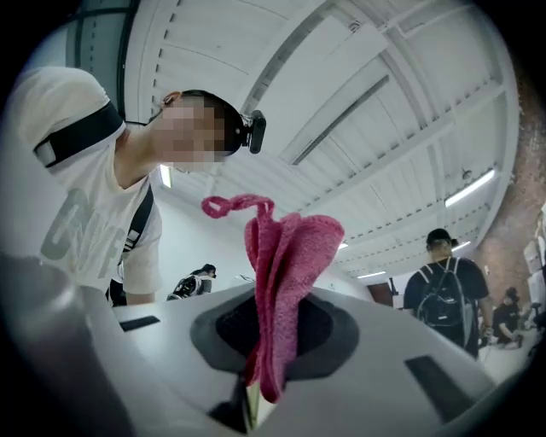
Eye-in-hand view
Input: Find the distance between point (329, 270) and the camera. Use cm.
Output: Approximately 474.2 centimetres.
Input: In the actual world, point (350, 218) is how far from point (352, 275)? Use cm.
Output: They're about 423.0 centimetres apart.
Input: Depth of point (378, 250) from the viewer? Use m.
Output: The depth is 3.388 metres.
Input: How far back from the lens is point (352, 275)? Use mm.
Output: The depth is 5162 millimetres.
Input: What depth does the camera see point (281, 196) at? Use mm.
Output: 2422 millimetres.
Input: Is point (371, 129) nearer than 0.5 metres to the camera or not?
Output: no
